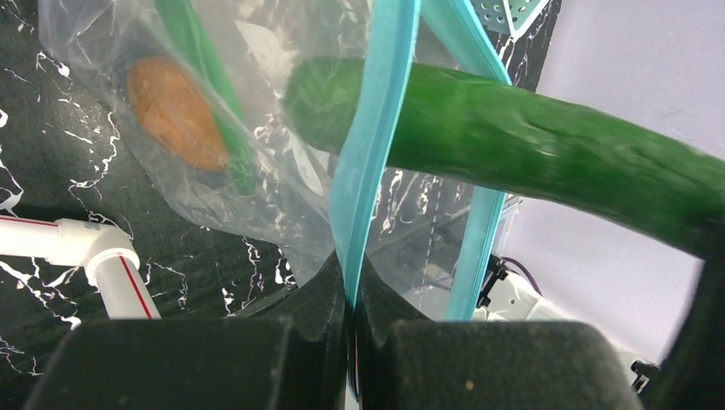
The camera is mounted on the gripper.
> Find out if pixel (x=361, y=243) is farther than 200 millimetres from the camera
No.
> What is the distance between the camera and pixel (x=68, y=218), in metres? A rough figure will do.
The camera is 0.28 metres from pixel (x=68, y=218).
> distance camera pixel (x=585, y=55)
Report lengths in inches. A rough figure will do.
Roughly 25 inches from the viewpoint.
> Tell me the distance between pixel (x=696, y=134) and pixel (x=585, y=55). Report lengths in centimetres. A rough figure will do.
About 21 centimetres, straight-line.
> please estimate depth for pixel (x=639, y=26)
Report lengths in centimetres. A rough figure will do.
The camera is 56 centimetres from pixel (x=639, y=26).
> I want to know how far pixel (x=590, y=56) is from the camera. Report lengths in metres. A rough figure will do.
Somewhere near 0.62 metres.
